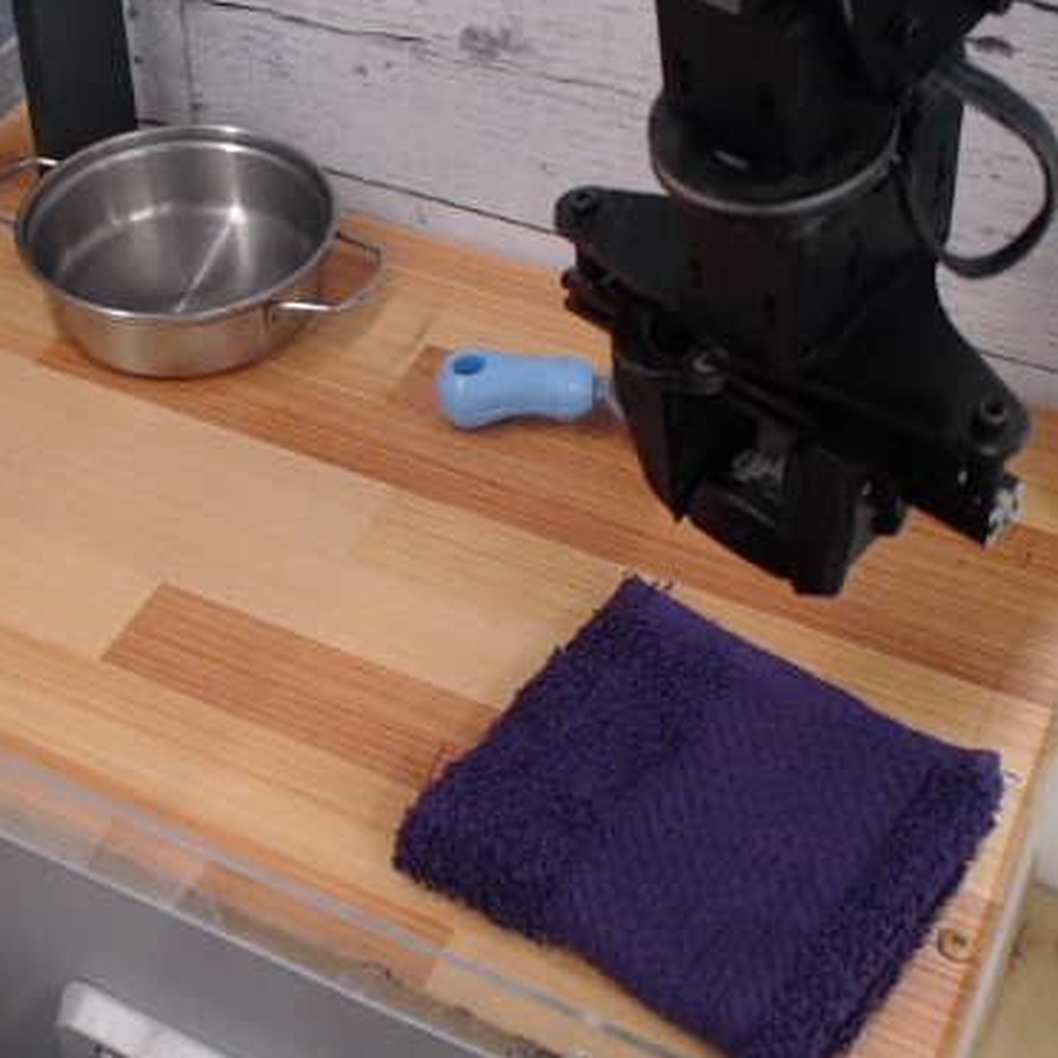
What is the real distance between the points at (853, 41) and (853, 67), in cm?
1.5
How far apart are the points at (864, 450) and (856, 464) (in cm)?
0.3
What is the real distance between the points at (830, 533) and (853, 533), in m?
0.006
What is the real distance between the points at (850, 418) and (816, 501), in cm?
1.9
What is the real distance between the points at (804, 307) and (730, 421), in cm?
7.6
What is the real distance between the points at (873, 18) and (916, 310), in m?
0.080
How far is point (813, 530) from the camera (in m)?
0.334
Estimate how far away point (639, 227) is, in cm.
33.6
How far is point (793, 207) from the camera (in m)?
0.271
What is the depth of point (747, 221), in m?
0.275
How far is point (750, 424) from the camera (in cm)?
37.7
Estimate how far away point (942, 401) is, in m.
0.298
